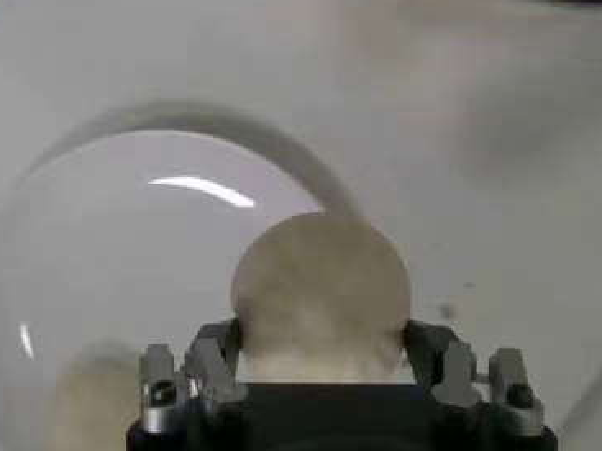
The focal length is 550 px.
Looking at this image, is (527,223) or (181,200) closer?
(181,200)

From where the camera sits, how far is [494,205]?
1.502ft

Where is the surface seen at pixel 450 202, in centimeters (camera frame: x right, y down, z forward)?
(12.4, -1.9, 45.4)

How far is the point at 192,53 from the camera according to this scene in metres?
0.42

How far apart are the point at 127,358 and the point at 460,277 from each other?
0.938 feet

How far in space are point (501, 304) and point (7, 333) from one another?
409mm

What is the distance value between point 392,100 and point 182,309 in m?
0.24

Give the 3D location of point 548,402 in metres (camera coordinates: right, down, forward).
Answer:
(0.221, 0.158, 0.488)

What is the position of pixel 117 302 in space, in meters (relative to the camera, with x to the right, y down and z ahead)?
(-0.148, 0.062, 0.439)

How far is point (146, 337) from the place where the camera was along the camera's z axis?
0.45m

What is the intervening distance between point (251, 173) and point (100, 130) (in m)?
0.12

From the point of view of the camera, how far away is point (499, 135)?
1.474 ft

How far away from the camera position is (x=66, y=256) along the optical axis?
428 mm

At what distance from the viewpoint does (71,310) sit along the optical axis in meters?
0.44

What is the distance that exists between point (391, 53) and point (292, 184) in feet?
0.44

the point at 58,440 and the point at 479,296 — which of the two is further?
the point at 479,296

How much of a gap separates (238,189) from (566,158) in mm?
276

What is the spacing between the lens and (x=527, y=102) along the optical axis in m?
0.45

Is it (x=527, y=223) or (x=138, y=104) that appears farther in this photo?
(x=527, y=223)

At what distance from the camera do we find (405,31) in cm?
43.1

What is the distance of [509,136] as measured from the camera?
45.0 cm
